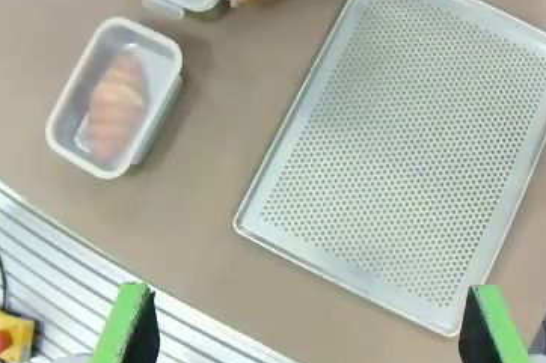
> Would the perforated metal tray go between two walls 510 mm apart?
yes
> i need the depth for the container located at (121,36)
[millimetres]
691 mm
